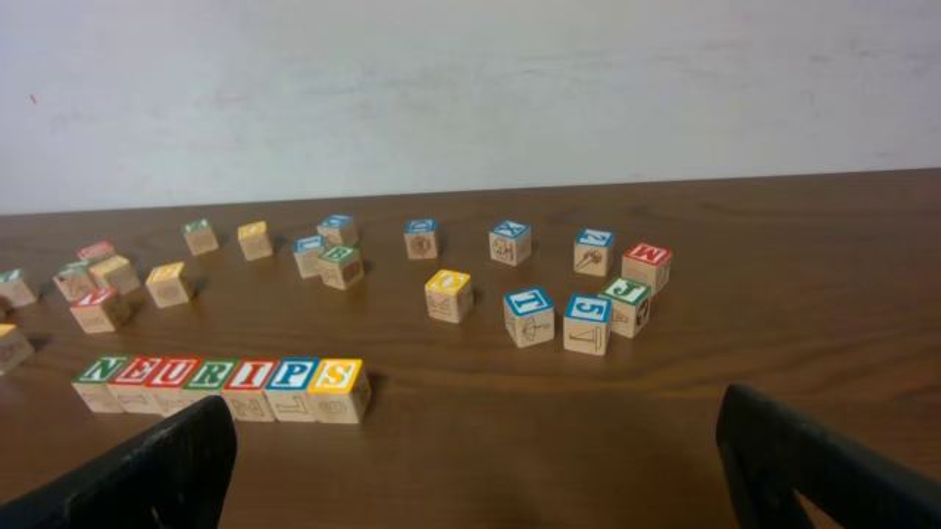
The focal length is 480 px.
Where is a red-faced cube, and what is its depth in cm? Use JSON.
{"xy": [649, 259], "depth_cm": 39.2}
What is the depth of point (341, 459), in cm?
29.5
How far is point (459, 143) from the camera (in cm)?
60.3
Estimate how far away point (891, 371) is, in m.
0.306
